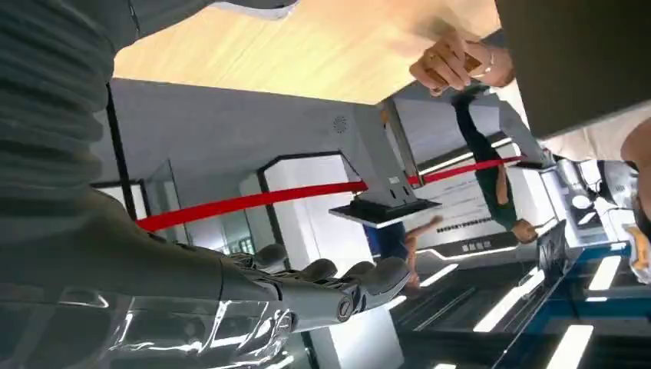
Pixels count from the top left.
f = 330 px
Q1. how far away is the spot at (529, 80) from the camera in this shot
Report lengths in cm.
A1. 27.1

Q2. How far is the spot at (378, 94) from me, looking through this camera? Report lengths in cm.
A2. 74.9

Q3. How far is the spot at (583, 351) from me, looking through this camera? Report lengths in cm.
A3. 263.3

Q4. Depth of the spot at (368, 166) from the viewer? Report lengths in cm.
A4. 159.8

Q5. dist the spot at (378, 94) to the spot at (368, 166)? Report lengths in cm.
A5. 86.0

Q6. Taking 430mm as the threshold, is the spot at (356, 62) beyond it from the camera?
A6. yes

